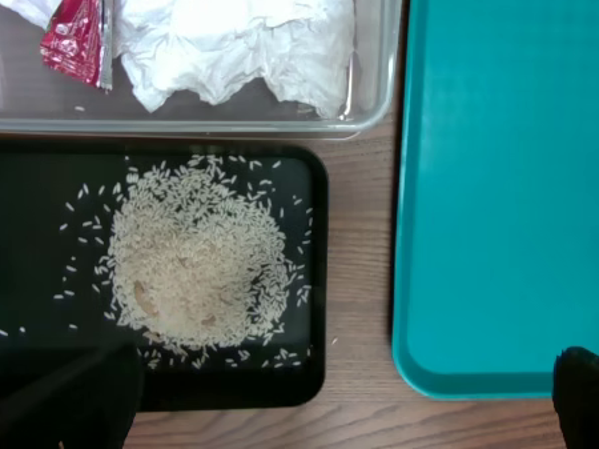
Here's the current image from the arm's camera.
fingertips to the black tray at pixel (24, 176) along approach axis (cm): 21.2
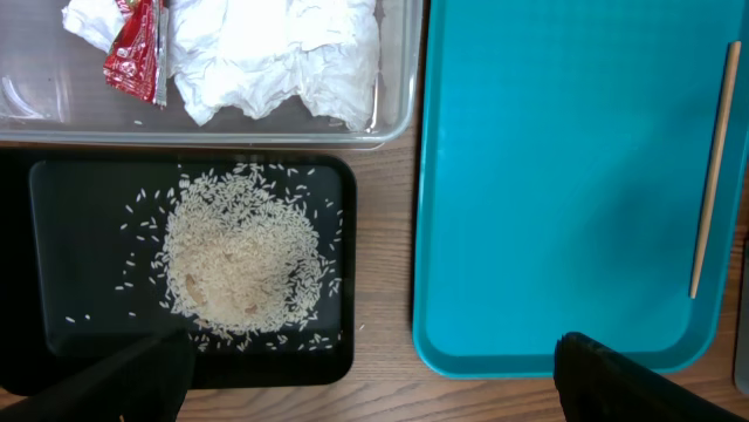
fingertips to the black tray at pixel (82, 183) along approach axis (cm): 21.2
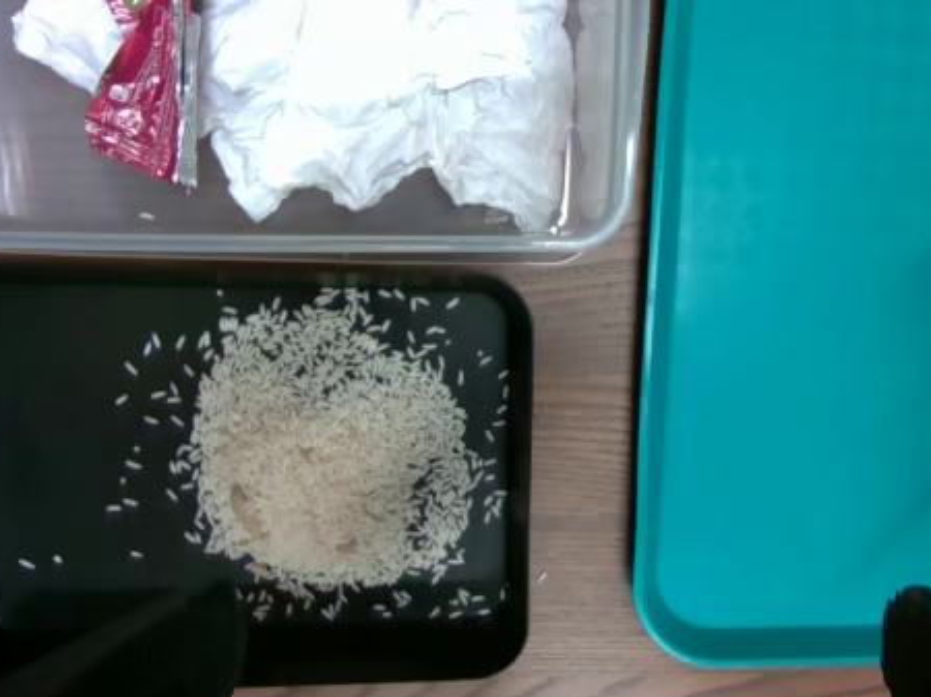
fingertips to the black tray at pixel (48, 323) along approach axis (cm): 21.2
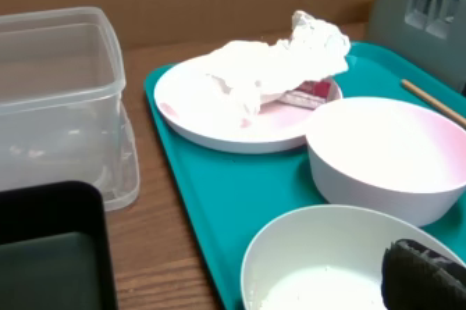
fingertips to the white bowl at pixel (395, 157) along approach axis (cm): 23.9
